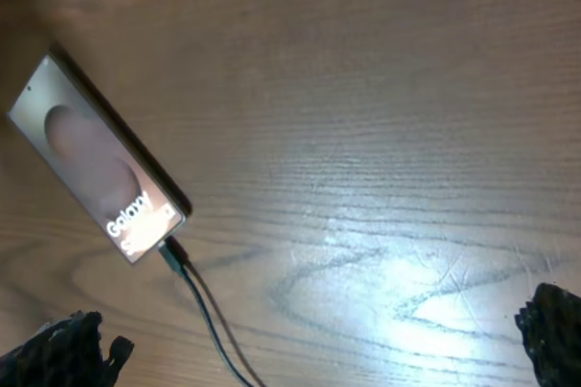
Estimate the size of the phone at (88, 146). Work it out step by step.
Physical size: about 15.8 cm
Edges: (31, 77), (164, 238)
Size in the image = sqrt((164 - 31)^2 + (238 - 77)^2) = 209 px
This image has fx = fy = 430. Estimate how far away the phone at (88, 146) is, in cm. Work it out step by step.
Depth = focal length * physical size / size in the image = 430 * 15.8 / 209 = 32.5 cm
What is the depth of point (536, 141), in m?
0.239
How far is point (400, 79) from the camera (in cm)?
25.2
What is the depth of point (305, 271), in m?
0.308
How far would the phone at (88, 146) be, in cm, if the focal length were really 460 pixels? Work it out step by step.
Depth = focal length * physical size / size in the image = 460 * 15.8 / 209 = 34.8 cm
